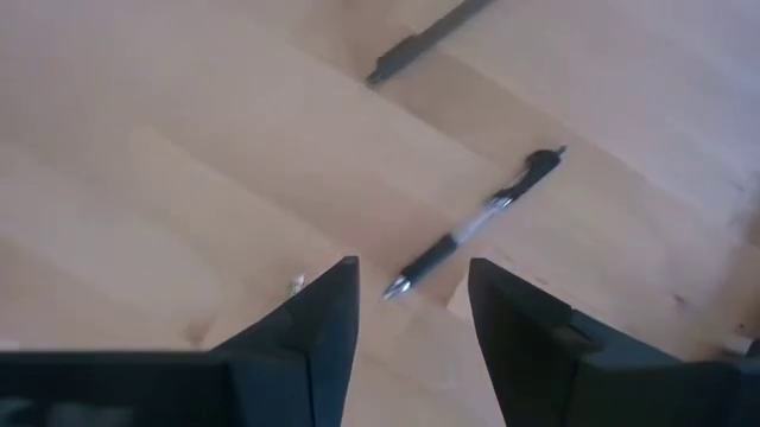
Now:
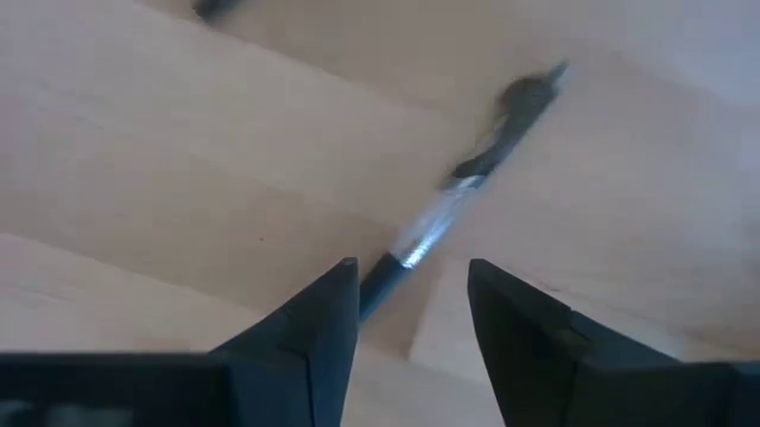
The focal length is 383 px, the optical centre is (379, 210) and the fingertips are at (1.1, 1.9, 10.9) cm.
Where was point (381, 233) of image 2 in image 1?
[444, 223]
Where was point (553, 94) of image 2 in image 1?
[558, 161]
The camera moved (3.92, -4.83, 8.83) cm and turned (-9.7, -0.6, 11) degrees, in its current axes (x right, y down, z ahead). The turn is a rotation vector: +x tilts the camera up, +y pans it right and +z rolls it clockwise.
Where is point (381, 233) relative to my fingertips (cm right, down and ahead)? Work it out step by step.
Match in image 1: (444, 223)
Lens distortion: small
Without the rotation = (444, 223) rotated by (9.7, 0.6, -11) degrees = (444, 145)
Shift in y = 145 - 233 = -88 px
Pixels from centre = 145 - 210 = -65 px
Depth = (focal length * move down - pixels from centre * move ahead) / shift = (383 * (-4.83) - (-65) * 8.83) / (-88) = (-1849.89 - (-573.95)) / (-88) = -1275.94 / (-88) = 14.5 cm
Right of the camera = (x - centre x) * depth / focal length = (381 - 379) * 14.5 / 383 = 0.1 cm
Down from the camera = (y - centre y) * depth / focal length = (233 - 210) * 14.5 / 383 = 0.9 cm
From the fingertips = (right, down, depth) - fingertips = (0.1, 0.9, 14.5) - (1.1, 1.9, 10.9) = (-1.0, -1.0, 3.6) cm
Would closing now pinch that exact spot? no
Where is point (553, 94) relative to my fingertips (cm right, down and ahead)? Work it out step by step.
Match in image 1: (558, 161)
Lens distortion: small
Without the rotation = (558, 161) rotated by (9.7, 0.6, -11) degrees = (551, 57)
Shift in y = 57 - 94 = -37 px
Pixels from centre = 57 - 210 = -153 px
Depth = (focal length * move down - pixels from centre * move ahead) / shift = (383 * (-4.83) - (-153) * 8.83) / (-37) = (-1849.89 - (-1350.99)) / (-37) = -498.9 / (-37) = 13.5 cm
Right of the camera = (x - centre x) * depth / focal length = (553 - 379) * 13.5 / 383 = 6.1 cm
Down from the camera = (y - centre y) * depth / focal length = (94 - 210) * 13.5 / 383 = -4.1 cm
From the fingertips = (right, down, depth) - fingertips = (6.1, -4.1, 13.5) - (1.1, 1.9, 10.9) = (5.0, -6.0, 2.6) cm
Would closing now pinch that exact spot? no
